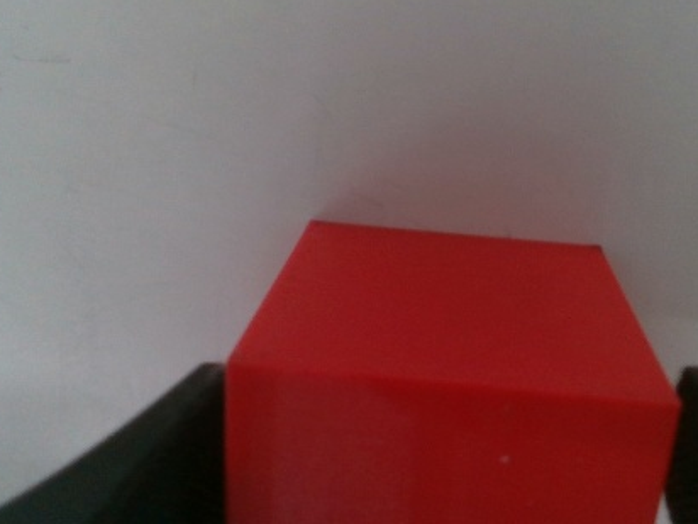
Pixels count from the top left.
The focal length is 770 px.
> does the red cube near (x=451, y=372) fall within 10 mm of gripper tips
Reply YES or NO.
NO
